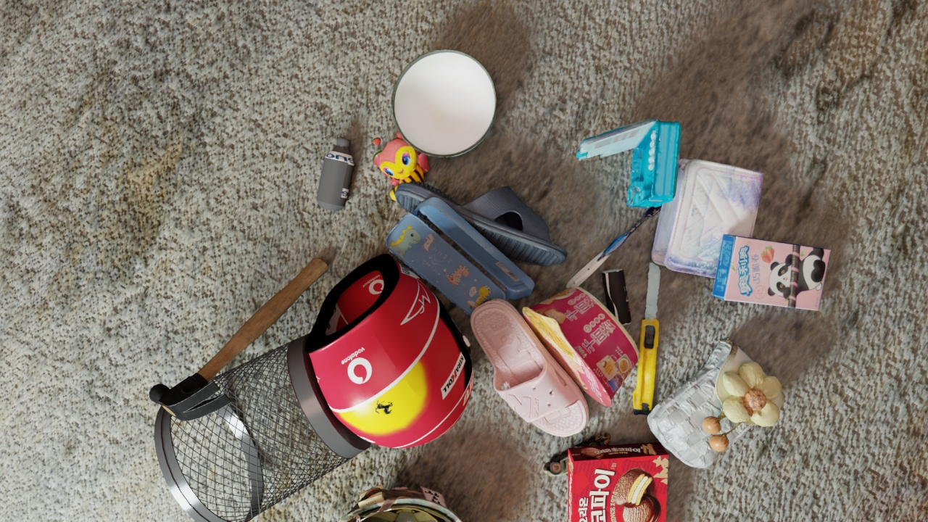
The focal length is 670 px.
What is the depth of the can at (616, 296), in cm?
97.1
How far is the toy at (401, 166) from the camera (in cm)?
100.7
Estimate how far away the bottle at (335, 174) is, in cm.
102.2
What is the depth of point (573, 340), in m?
0.884
